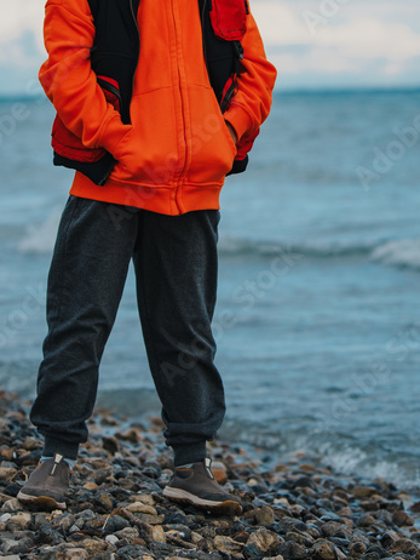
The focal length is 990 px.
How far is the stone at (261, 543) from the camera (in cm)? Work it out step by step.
Endpoints: (246, 542), (281, 542)
Real span ≈ 12.7 cm
Span in pixels = 281 - 246 = 35 px
Distance = focal length × real span / span in pixels = 990 × 12.7 / 35 = 359.2 cm
